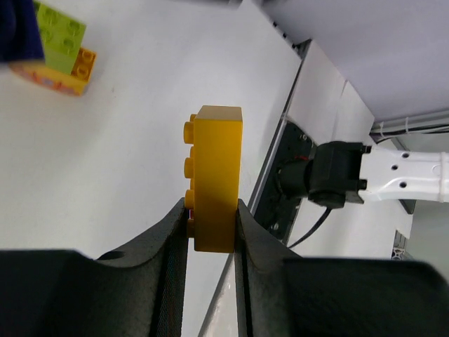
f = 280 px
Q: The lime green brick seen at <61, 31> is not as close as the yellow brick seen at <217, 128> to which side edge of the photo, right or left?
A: right
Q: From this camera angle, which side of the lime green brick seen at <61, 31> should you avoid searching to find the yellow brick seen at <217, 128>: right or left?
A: left
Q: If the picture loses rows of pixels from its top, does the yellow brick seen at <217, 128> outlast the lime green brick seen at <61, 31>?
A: yes
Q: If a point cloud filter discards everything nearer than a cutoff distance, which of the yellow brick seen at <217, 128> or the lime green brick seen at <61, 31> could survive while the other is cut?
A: the lime green brick
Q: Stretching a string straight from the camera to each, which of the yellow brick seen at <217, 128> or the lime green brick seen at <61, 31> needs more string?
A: the lime green brick
